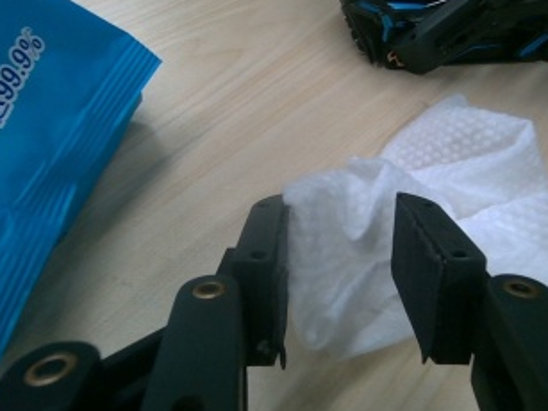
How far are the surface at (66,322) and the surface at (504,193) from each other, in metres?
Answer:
Looks like 0.154 m.
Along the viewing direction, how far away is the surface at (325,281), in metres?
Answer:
0.100 m, roughly.
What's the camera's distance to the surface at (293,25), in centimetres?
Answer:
It's 21.1 cm away.
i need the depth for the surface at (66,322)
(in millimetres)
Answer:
Close to 126 mm.
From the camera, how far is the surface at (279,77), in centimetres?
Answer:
Roughly 18.7 cm from the viewpoint.
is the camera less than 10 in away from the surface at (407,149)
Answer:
yes
